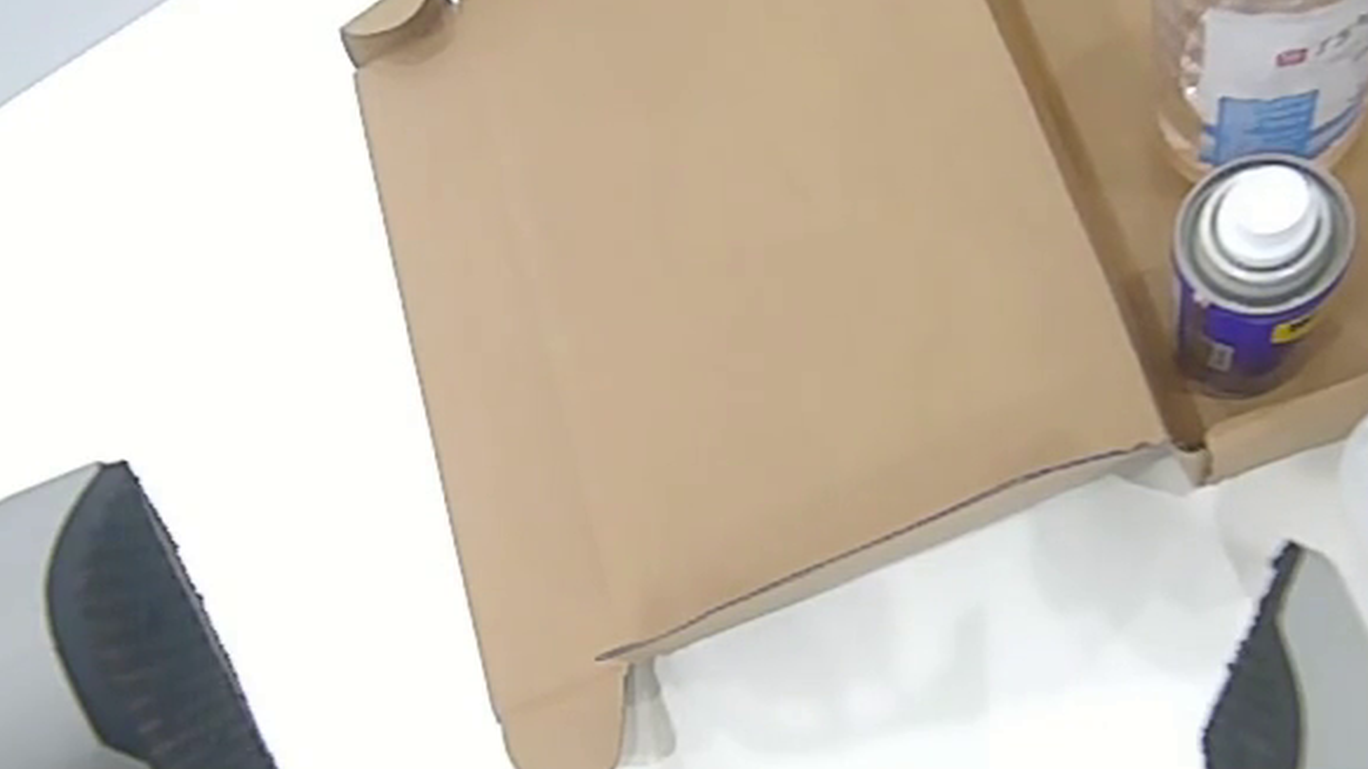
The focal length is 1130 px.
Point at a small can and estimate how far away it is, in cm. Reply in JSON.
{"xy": [1263, 241], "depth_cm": 28.0}
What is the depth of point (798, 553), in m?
0.380
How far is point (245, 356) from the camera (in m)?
0.519
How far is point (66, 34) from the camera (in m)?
1.784
